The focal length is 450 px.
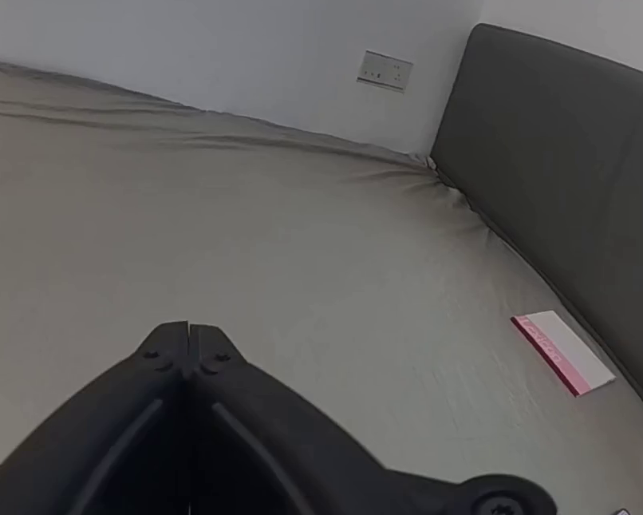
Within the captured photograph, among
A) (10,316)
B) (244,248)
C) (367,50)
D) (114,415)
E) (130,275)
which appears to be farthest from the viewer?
(367,50)

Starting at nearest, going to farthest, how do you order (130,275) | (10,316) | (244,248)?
(10,316) < (130,275) < (244,248)

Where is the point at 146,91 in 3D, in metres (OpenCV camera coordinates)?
(-0.516, -0.491, 1.218)

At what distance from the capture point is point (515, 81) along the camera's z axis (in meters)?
1.171

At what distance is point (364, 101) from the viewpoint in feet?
4.703

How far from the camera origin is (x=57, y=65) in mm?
1091

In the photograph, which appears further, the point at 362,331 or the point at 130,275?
the point at 362,331

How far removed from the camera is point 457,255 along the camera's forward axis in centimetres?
101.7

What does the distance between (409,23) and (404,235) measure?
2.464 ft

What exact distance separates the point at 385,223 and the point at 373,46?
651 millimetres

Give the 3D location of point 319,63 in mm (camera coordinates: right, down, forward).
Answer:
(12, -587, 1319)

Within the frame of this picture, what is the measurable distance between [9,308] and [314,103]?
1147 millimetres

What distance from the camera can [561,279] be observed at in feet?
3.246

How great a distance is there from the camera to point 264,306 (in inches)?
25.77

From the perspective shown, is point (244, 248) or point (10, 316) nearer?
point (10, 316)

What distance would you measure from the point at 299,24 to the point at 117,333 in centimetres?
108.7

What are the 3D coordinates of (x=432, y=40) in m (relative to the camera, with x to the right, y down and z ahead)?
(0.401, -0.677, 1.375)

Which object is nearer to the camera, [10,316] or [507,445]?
[10,316]

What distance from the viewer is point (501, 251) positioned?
1118mm

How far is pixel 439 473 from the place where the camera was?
0.511 metres

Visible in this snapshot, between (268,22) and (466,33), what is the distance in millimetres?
689

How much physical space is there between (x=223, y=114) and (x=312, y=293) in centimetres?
80.0

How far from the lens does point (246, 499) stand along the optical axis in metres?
0.082
